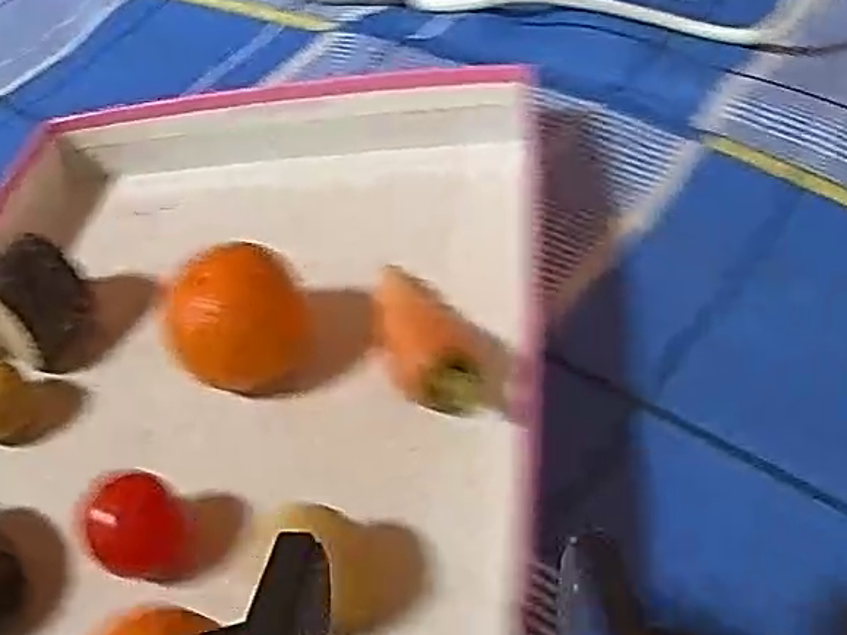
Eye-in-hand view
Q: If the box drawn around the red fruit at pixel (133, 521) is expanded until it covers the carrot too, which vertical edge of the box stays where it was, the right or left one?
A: left
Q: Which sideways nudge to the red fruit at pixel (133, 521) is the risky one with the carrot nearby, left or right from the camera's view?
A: right
